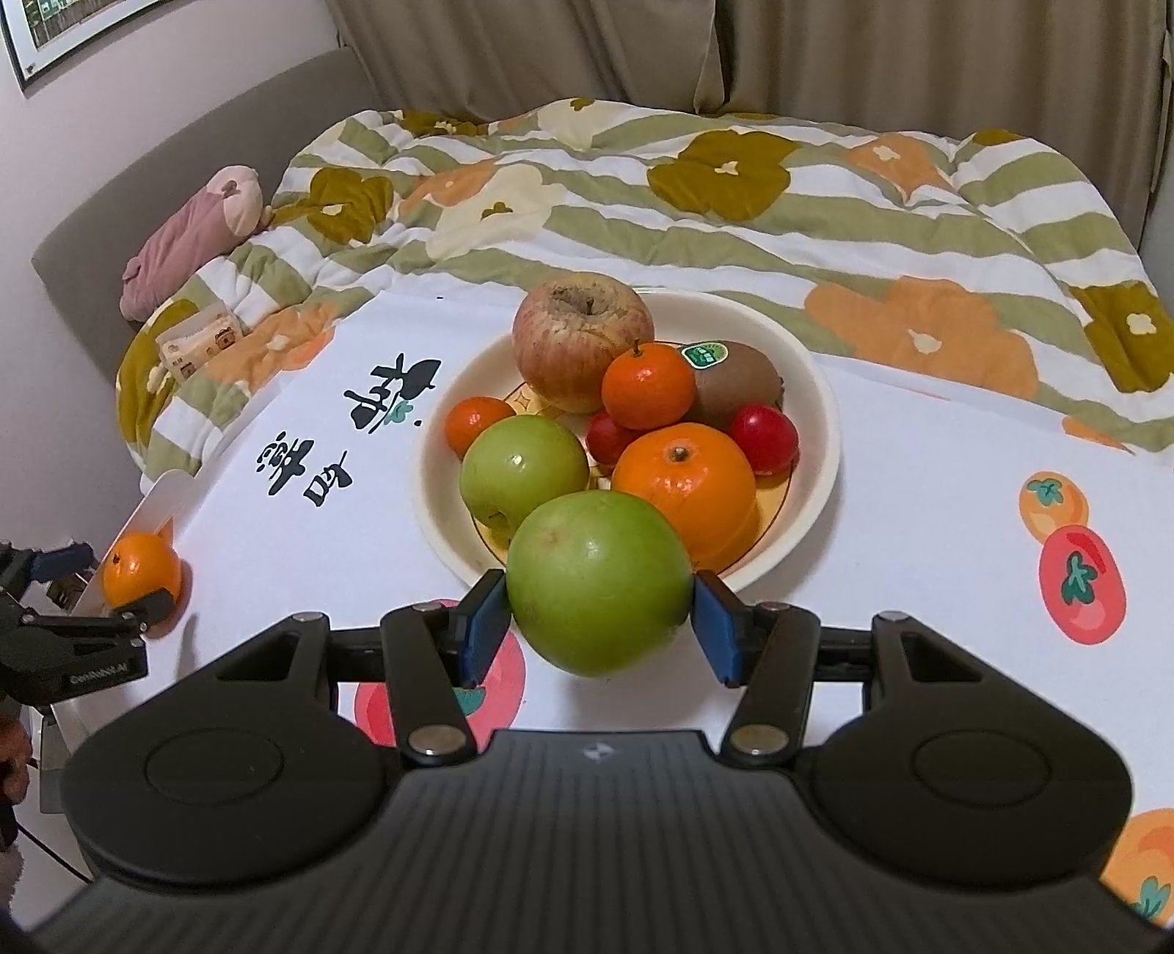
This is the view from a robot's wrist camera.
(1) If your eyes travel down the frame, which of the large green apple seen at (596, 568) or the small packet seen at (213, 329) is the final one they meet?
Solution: the large green apple
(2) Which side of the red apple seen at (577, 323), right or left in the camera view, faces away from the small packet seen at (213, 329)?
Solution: right
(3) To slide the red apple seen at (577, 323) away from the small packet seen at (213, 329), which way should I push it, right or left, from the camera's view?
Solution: right
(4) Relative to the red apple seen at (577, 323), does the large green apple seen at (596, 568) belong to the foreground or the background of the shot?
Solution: the foreground
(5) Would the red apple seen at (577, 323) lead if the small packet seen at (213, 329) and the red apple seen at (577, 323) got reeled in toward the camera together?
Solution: yes
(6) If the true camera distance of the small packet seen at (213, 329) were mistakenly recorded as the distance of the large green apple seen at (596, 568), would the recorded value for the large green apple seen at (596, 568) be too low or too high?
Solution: too high
